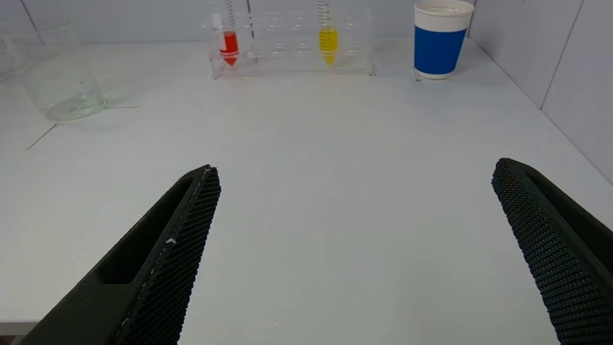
Q: Is the point at (604,191) nearer the camera than the point at (286,323) is? Yes or no?
A: No.
Q: Give the depth of the point at (584,111) relative to the camera.
A: The camera is 35.1cm from the point at (584,111).
Q: How far does the camera sit from the point at (270,266)?
A: Around 26.7cm.
Q: Where along the depth axis is the point at (445,243), counting from the camera?
A: It's about 27.2cm away.
